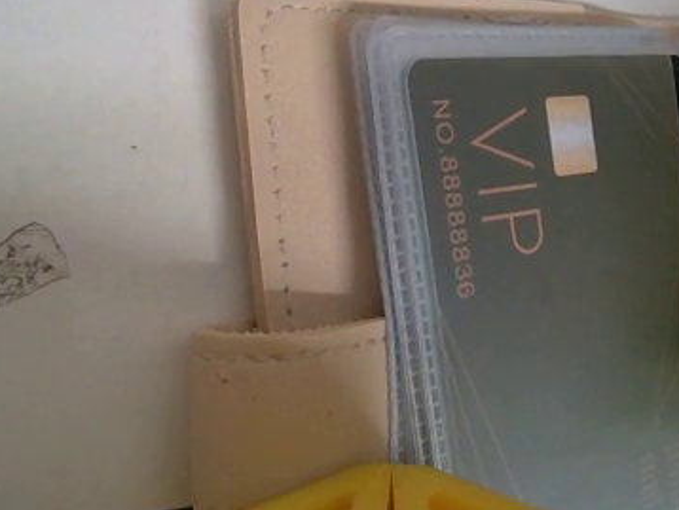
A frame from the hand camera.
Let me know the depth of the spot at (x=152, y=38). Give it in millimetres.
Roughly 90mm

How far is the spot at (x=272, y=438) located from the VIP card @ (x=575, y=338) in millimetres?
Roughly 44mm

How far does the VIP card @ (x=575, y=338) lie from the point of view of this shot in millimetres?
Roughly 102mm

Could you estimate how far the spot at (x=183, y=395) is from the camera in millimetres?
Roughly 90mm

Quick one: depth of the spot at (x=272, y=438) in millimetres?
Roughly 85mm

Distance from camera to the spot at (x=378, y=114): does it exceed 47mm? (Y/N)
Y

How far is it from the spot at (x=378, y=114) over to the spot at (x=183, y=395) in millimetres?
Roughly 41mm

